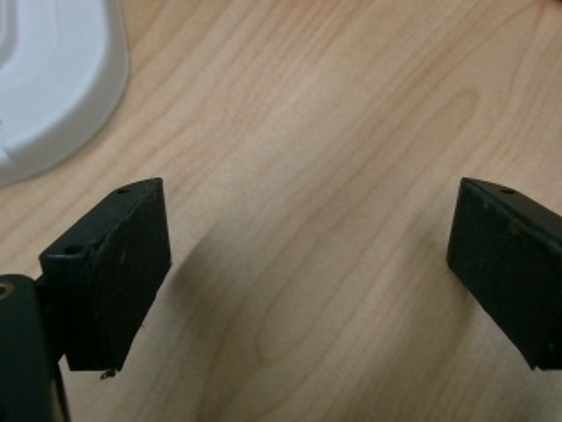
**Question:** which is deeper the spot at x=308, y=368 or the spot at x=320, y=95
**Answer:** spot at x=320, y=95

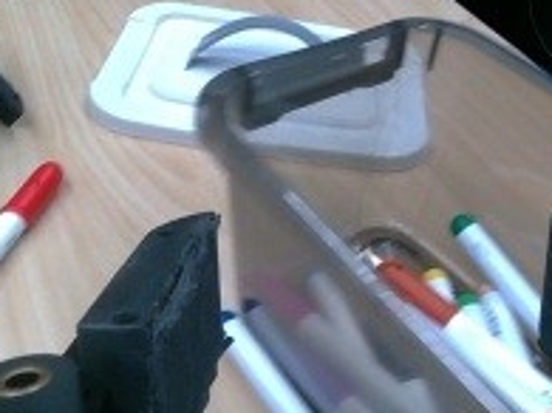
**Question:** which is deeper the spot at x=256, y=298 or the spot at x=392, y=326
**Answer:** spot at x=256, y=298

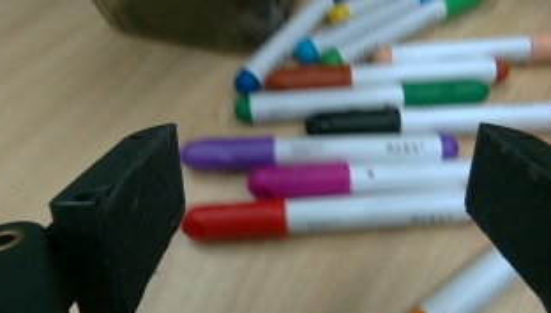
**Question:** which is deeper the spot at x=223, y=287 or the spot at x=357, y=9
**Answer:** spot at x=357, y=9

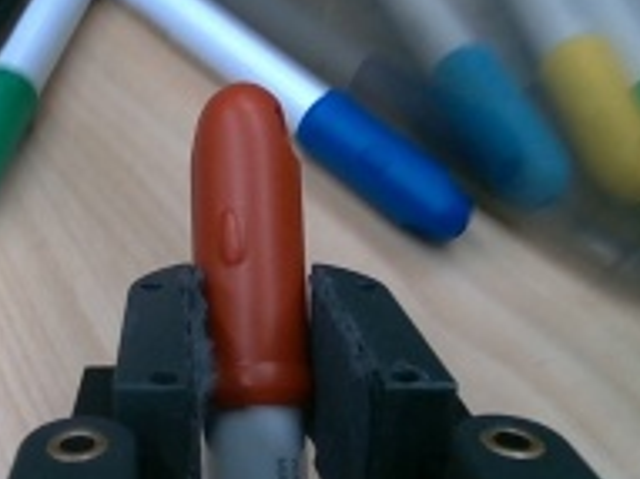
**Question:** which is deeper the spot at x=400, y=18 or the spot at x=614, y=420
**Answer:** spot at x=400, y=18

